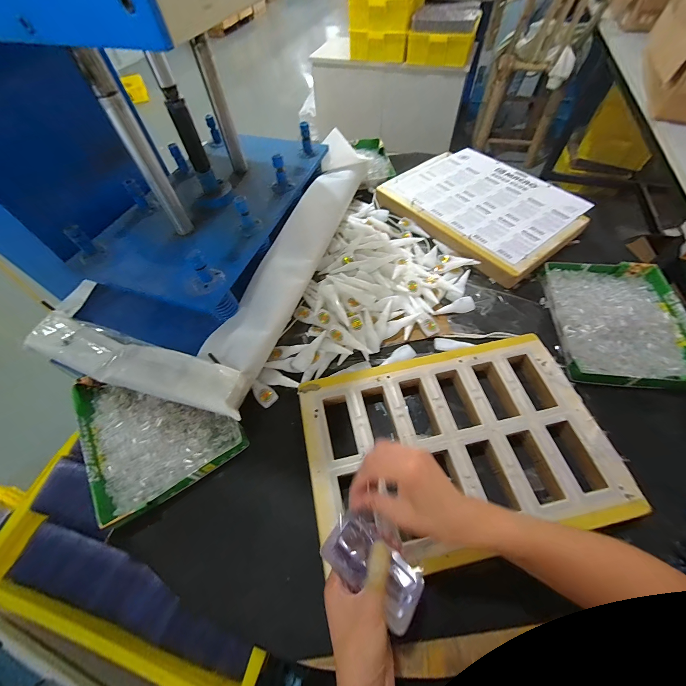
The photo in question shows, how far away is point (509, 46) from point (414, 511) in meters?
2.661

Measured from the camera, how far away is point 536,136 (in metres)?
2.113

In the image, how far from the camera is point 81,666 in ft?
1.696

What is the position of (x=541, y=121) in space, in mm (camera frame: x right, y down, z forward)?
(1399, -1558, 2087)

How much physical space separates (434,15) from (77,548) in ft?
9.062

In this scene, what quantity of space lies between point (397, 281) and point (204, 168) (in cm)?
40.4

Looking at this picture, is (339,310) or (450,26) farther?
(450,26)

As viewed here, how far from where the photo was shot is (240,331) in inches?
18.77

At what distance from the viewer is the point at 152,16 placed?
220mm

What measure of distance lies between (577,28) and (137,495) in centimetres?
286.4

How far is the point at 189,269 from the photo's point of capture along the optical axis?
47.0 centimetres

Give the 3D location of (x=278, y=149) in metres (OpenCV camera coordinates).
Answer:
(-0.141, -0.424, 0.649)

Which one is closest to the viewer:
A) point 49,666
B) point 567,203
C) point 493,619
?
point 493,619

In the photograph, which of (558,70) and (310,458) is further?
(558,70)

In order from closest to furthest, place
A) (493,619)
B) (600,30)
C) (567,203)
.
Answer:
1. (493,619)
2. (567,203)
3. (600,30)

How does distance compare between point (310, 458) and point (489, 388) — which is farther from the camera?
point (489, 388)

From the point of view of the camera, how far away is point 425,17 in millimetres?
1699

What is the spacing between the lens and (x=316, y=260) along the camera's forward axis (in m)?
0.585

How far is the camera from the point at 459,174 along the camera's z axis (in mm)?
779

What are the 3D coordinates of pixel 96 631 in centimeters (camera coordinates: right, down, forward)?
(-43.0, 50.4, 51.7)

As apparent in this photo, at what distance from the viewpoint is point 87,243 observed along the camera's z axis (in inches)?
18.99

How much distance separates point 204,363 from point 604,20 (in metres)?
2.590

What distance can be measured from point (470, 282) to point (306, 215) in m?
0.362
